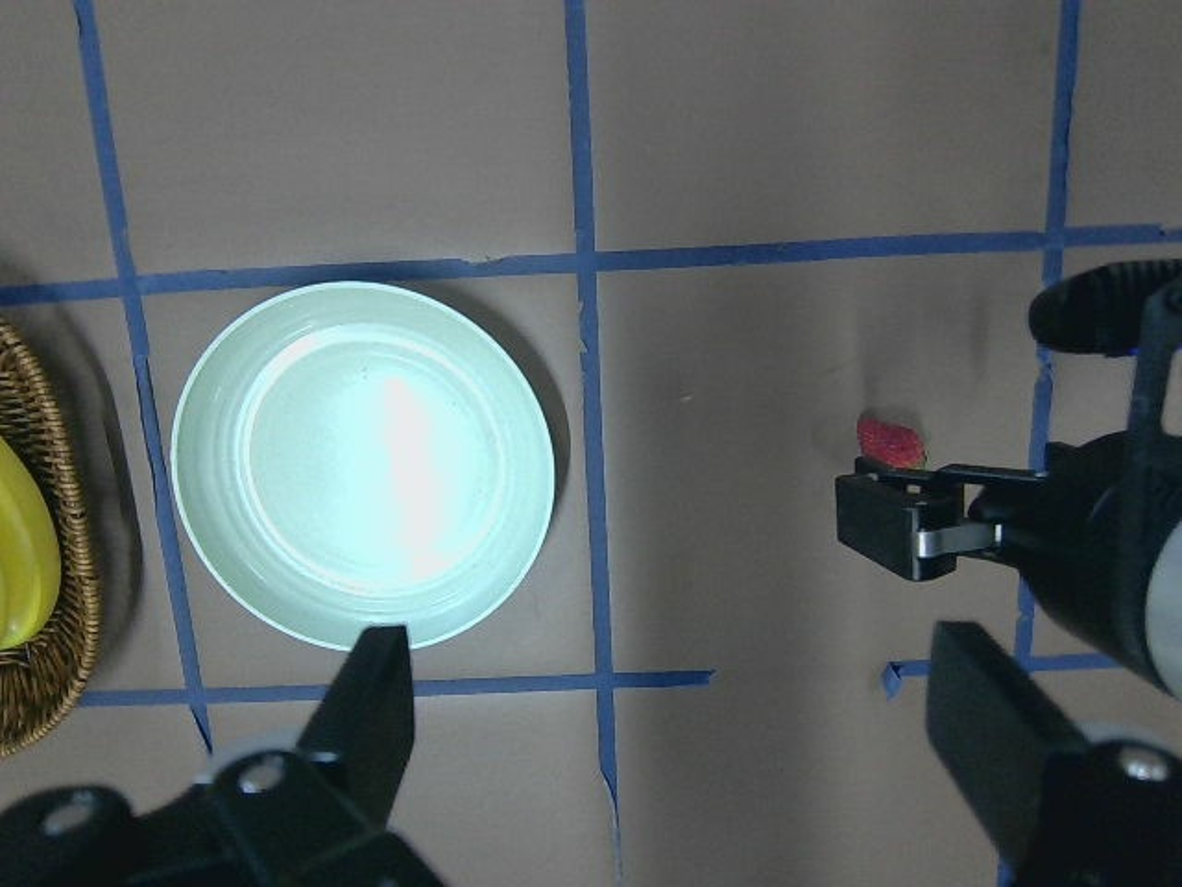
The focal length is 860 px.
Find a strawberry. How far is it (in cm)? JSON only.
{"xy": [883, 442], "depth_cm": 44.0}
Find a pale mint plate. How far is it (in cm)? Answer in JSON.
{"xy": [362, 453], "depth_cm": 45.9}
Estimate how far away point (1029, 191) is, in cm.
43.4
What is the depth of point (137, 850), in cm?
9.5
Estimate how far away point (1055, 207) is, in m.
0.43
